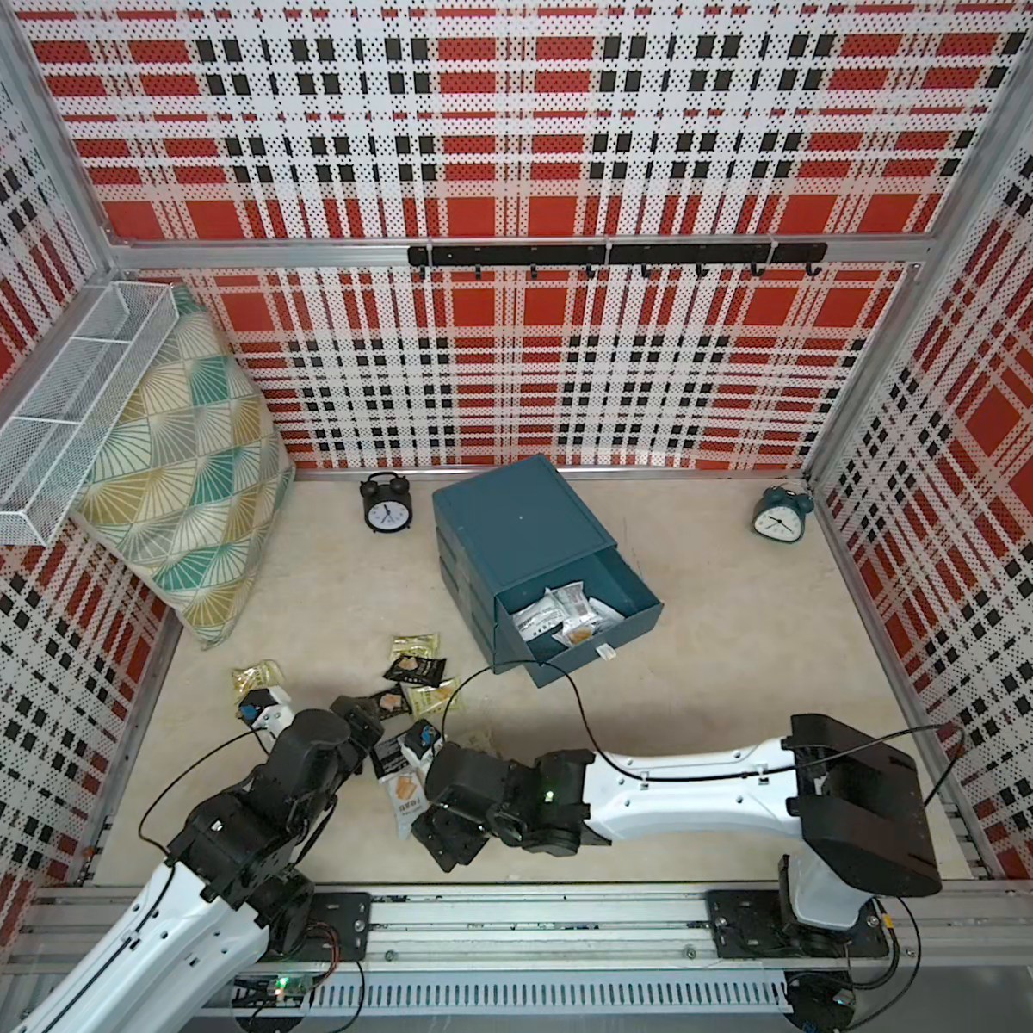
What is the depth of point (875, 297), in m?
1.000
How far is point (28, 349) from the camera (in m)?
0.781
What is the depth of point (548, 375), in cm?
112.9
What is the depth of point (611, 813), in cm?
52.7
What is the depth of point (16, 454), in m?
0.712
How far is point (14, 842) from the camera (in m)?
0.747
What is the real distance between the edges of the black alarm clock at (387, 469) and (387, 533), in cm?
11.8
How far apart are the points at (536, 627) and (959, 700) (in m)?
0.634
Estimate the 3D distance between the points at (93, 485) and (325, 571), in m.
0.403
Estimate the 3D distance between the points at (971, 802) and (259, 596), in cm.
111.2
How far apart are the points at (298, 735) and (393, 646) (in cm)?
38.4
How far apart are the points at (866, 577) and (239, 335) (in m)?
1.170
